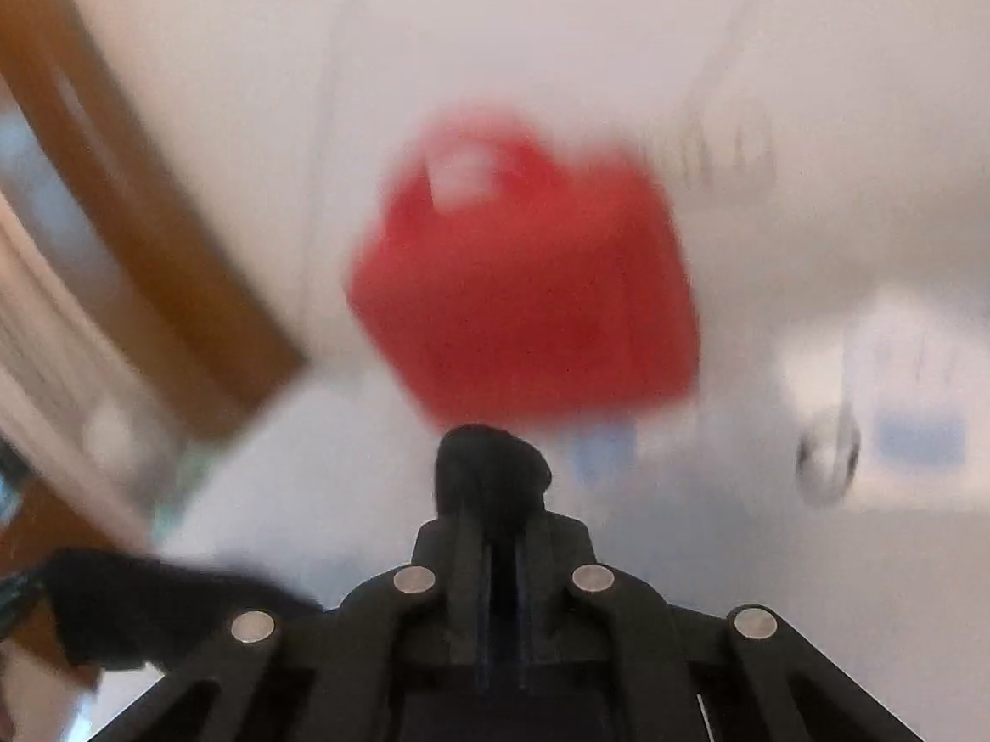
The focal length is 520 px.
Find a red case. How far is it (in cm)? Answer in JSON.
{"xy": [538, 300], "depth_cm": 42.1}
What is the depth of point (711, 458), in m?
0.421
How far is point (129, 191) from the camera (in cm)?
67.5
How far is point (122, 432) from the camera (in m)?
1.140
